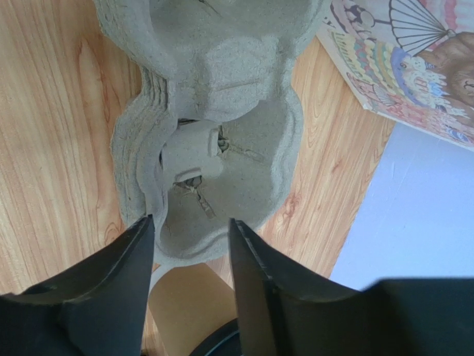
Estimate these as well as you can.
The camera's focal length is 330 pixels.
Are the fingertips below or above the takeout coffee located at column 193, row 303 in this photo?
above
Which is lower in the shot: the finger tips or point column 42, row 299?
point column 42, row 299
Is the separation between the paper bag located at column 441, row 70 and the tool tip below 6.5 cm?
no
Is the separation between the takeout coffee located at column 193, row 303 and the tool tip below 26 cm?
yes
